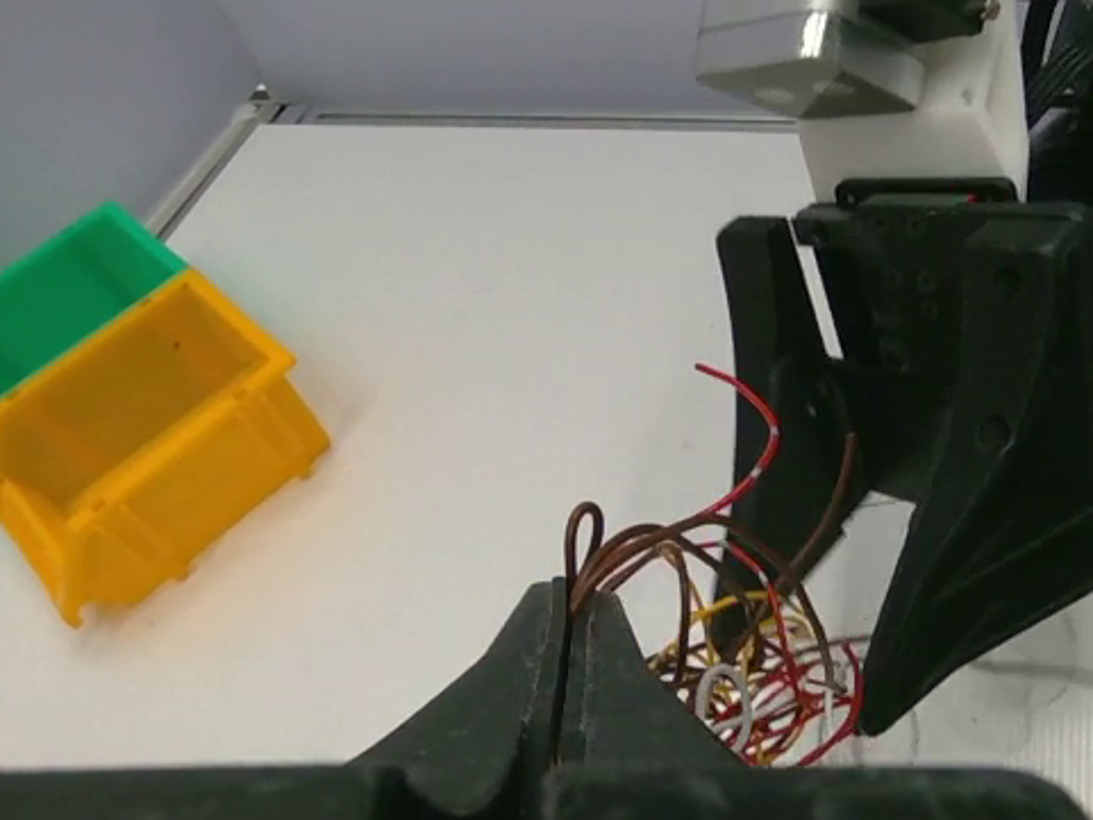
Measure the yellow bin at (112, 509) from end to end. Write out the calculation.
Actual size ≈ 19.0 cm
Edge pixels: (14, 539), (287, 352)
Size in pixels = √((287 − 14)² + (539 − 352)²) = 331 px
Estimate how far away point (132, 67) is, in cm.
69.1
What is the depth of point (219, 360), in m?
0.56
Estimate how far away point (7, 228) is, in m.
0.62
